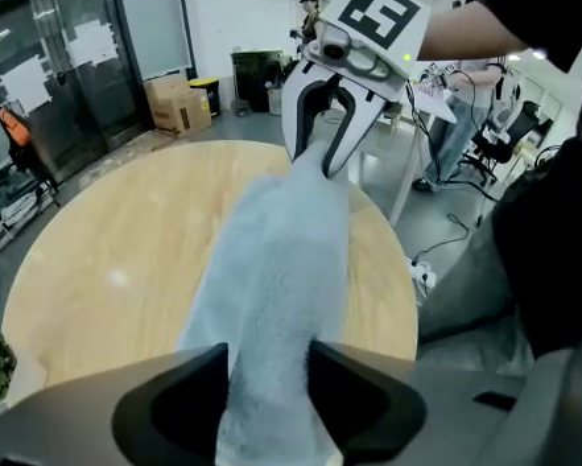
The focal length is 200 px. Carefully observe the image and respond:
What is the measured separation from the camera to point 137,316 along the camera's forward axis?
5.79 inches

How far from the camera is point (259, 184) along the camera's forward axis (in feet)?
0.916

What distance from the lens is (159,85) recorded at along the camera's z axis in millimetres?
1732

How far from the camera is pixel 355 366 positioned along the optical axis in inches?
2.55

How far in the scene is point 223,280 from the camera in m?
0.174

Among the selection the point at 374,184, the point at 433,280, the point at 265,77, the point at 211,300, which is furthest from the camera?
the point at 265,77

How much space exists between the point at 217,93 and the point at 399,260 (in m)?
3.034

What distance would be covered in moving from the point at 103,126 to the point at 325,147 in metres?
2.936

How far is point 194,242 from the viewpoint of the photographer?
0.693 ft

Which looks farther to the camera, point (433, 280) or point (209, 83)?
point (209, 83)

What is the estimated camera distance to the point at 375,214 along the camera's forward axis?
0.868 ft

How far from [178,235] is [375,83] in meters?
0.269

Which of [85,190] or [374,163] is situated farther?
[374,163]

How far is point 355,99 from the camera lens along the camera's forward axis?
18.0 centimetres

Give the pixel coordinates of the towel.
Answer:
[271, 277]

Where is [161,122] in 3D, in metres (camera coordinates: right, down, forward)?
(-1.556, -1.420, 1.996)

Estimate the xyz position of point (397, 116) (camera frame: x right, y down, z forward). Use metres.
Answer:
(0.950, -1.015, 1.545)

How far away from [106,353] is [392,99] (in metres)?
0.368
